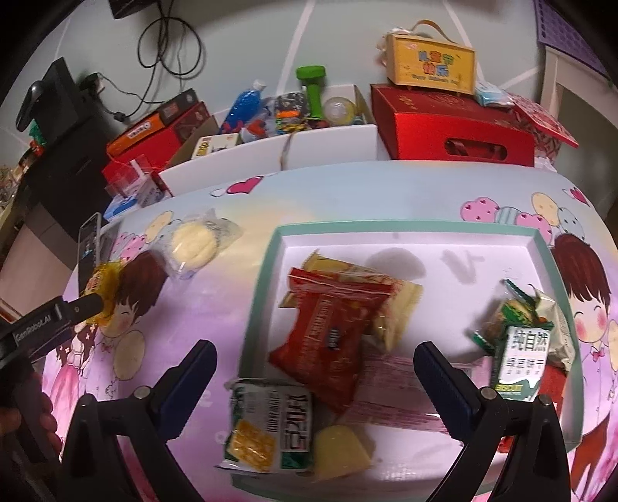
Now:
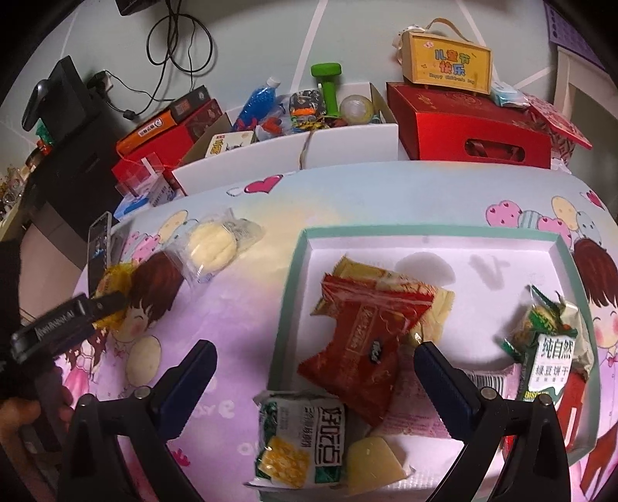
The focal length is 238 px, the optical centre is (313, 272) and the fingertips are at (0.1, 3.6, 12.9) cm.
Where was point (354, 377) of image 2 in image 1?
[316, 364]
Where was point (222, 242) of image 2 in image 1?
[202, 240]
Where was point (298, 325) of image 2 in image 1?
[271, 317]
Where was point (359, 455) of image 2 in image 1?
[325, 443]
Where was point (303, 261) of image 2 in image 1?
[276, 257]
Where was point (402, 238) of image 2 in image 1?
[373, 234]
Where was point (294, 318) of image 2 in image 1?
[265, 311]
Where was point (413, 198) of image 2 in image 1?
[387, 196]
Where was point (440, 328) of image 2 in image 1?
[407, 320]
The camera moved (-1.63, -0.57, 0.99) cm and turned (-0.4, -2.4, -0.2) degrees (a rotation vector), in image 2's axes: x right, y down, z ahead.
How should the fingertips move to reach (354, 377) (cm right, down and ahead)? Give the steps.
Same point in image 1: (316, 364)
Lens distortion: too large to triangulate
Depth by eye ≈ 11.8 cm
Right of the camera ≈ 2.2 cm
Down from the camera ≈ 5.6 cm
Offset = (right, down, depth) - fingertips = (2.2, 5.6, 11.8) - (0.1, 3.6, 12.9) = (2.1, 2.0, -1.1) cm
If I closed now, would that point be between the fingertips? maybe
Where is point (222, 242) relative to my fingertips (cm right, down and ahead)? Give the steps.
Same point in image 1: (202, 240)
Lens distortion: small
Corrected for the turn = (202, 240) rotated by (0.4, 2.4, 0.2) degrees = (214, 239)
Disparity in x = 214 - 222 = -8 px, too small to triangulate
Depth by eye ≈ 23.9 cm
Right of the camera ≈ -9.7 cm
Down from the camera ≈ -3.2 cm
Offset = (right, down, depth) - fingertips = (-9.7, -3.2, 23.9) - (0.1, 3.6, 12.9) = (-9.8, -6.8, 11.0) cm
If I closed now, would that point be between the fingertips? no
